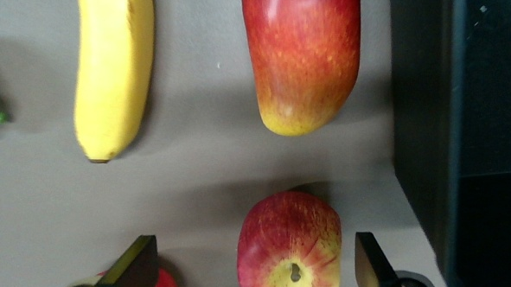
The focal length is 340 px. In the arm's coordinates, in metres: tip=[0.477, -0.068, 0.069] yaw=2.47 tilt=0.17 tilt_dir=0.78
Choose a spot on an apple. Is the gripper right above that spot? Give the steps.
Apple: pixel (290, 233)
Spot straight below the gripper: (267, 174)
Error right in the image ≈ 0.016 m
Error up in the image ≈ -0.014 m
Image right, in the arm's axes = (cos(yaw), sin(yaw)) = (cos(2.47), sin(2.47)) = (-0.783, 0.622)
Image up, in the arm's axes = (-sin(yaw), cos(yaw)) = (-0.622, -0.783)
Move = error right · image right + error up · image up = 0.016 · (-0.783, 0.622) + (-0.014) · (-0.622, -0.783) = (-0.004, 0.021) m
Goal = tip + move = (0.477, -0.068) + (-0.004, 0.021) = (0.473, -0.047) m
Length of the move = √((-0.004)² + 0.021²) = 0.021 m
Lined up (within 0.02 m)? 0.021 ≥ 0.02, so no
